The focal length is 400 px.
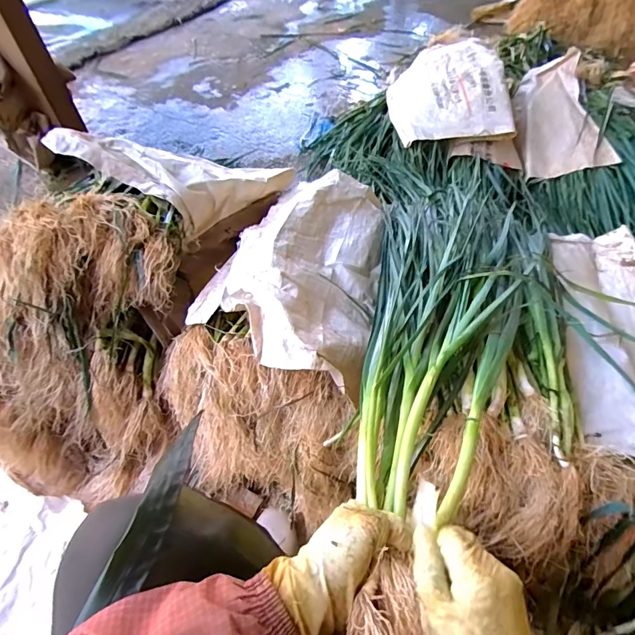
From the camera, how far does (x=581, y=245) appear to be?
84.1 centimetres

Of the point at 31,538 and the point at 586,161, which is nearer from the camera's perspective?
the point at 31,538

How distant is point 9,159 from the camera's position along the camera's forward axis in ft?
5.197

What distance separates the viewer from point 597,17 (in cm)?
205.9

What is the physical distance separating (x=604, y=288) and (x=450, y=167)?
0.528 m

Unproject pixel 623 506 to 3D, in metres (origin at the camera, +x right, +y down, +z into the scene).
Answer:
(0.366, 0.225, 0.469)

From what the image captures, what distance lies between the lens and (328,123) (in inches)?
61.49

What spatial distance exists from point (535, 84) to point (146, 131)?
1.509 metres

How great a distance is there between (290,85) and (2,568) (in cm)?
207.9

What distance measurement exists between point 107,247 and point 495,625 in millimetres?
688

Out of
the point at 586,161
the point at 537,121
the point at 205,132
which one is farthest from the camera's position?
the point at 205,132

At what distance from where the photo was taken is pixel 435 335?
54.6cm

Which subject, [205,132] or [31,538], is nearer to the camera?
[31,538]

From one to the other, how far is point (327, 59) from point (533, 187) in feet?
5.297

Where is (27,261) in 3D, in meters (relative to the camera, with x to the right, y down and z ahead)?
(-0.439, -0.085, 0.612)

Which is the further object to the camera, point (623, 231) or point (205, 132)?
point (205, 132)

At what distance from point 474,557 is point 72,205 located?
0.726 meters

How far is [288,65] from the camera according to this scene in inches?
84.88

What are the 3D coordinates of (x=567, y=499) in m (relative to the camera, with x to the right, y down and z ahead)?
(0.287, 0.208, 0.452)

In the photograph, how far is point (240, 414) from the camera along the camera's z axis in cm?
62.8

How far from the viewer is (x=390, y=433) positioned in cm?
42.5

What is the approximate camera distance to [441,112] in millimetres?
1095

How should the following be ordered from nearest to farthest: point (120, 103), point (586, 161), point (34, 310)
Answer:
point (34, 310) < point (586, 161) < point (120, 103)
